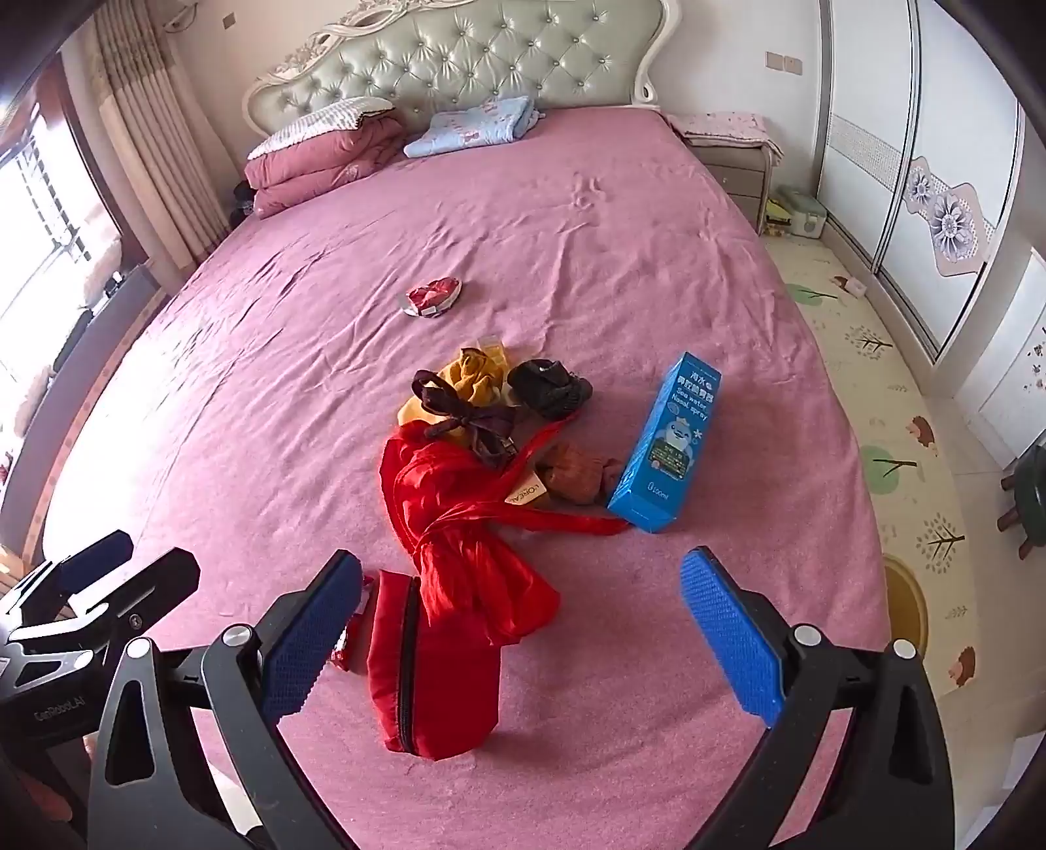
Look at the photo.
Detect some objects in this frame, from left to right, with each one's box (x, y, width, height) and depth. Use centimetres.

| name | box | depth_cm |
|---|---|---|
| pink folded quilt | [254, 136, 148, 82] | 126.2 |
| red and white pouch | [329, 575, 47, 97] | 29.5 |
| red fabric pouch | [367, 571, 133, 189] | 24.1 |
| red drawstring bag | [380, 420, 248, 226] | 34.6 |
| yellow cloth bag | [397, 348, 108, 97] | 38.2 |
| red and white pouch | [402, 277, 60, 40] | 55.2 |
| blue folded blanket | [404, 96, 135, 62] | 114.8 |
| brown cloth bundle | [535, 441, 89, 64] | 34.1 |
| blue nasal spray box | [608, 352, 113, 180] | 29.6 |
| grey nightstand | [690, 146, 83, 87] | 121.7 |

